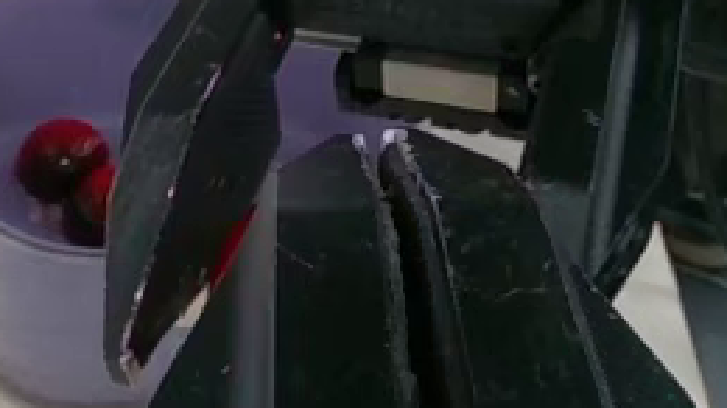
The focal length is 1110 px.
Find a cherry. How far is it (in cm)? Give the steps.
Location: (62, 149)
Edge pixels: (26, 186), (91, 126)
Size in pixels = √((91 - 26)² + (186 - 126)²) = 88 px
Real size ≈ 3.0 cm
Depth = focal length · real size / size in pixels = 1110 · 3.0 / 88 = 37.8 cm
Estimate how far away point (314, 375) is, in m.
0.064
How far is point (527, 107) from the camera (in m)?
0.164
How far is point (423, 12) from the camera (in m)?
0.167
